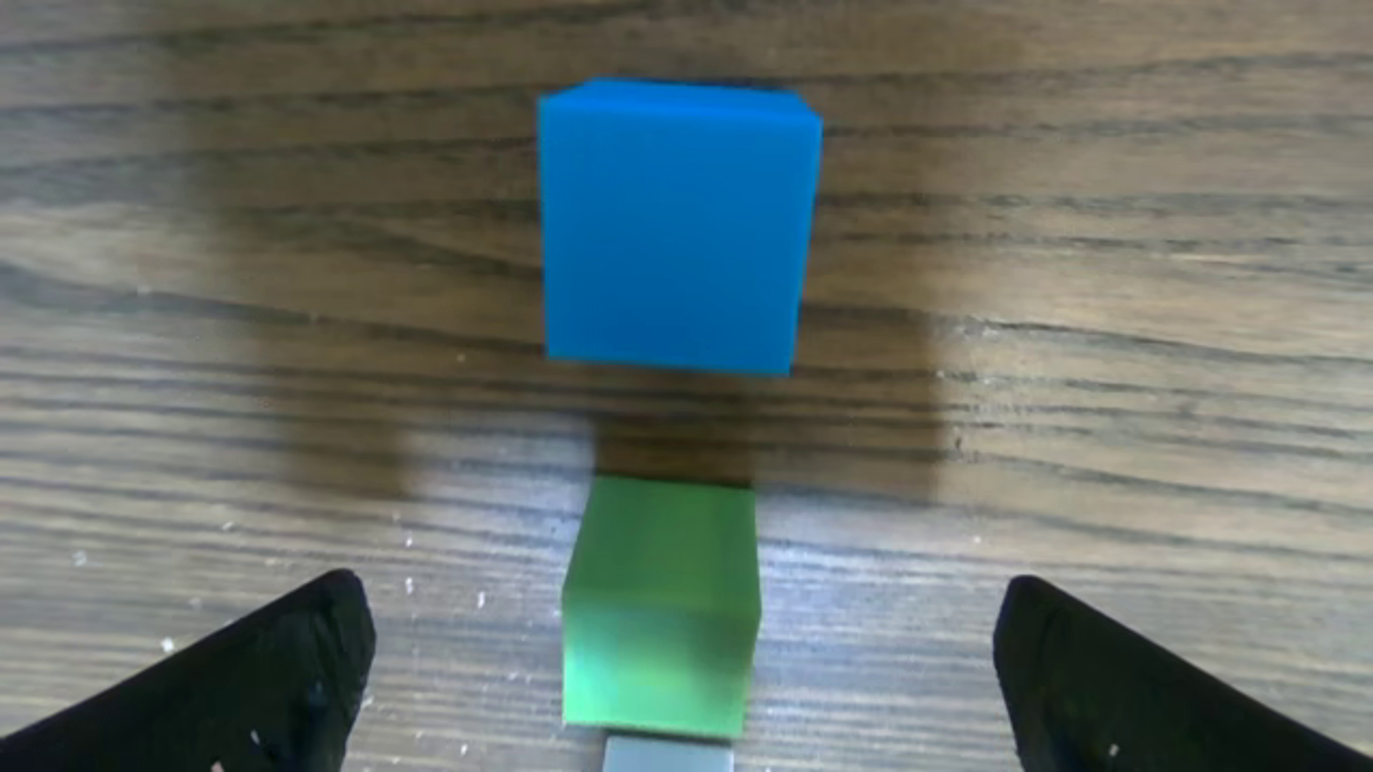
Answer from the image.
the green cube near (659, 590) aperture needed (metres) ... 0.026
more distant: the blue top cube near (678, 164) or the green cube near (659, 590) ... green cube
